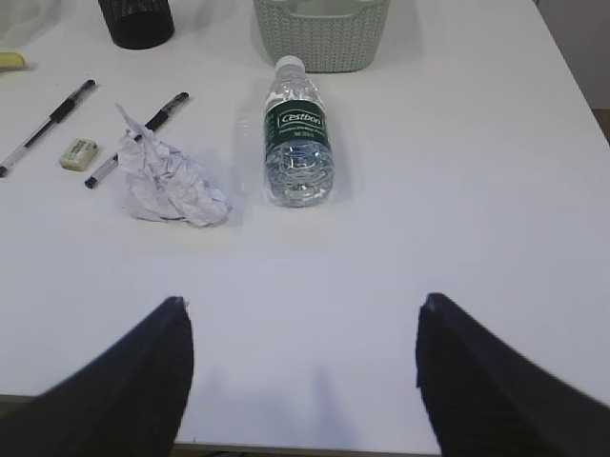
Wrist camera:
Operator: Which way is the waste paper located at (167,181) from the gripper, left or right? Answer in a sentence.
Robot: Measured against the claw, the waste paper located at (167,181) lies left.
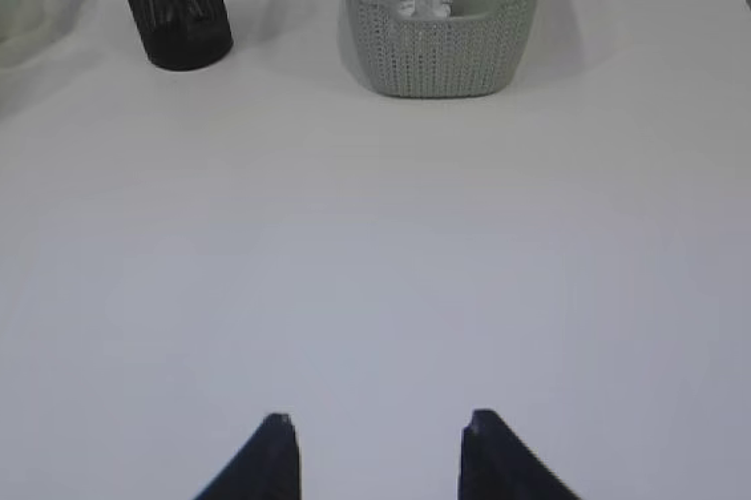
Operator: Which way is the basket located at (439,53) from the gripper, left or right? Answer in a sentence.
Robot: Measured against the claw, the basket located at (439,53) lies right.
